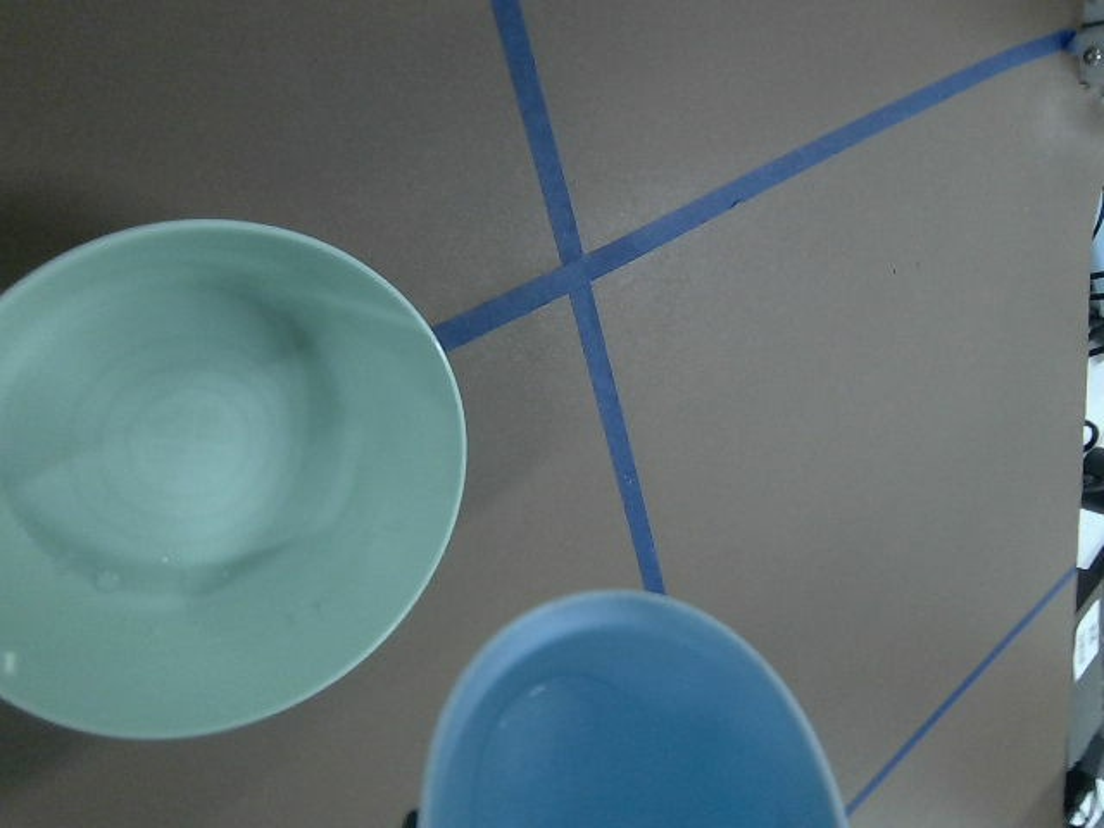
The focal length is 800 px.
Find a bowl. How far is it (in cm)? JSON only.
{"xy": [232, 414], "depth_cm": 22.0}
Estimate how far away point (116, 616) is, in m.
0.205
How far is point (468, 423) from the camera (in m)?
0.268
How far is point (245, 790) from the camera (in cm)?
24.9
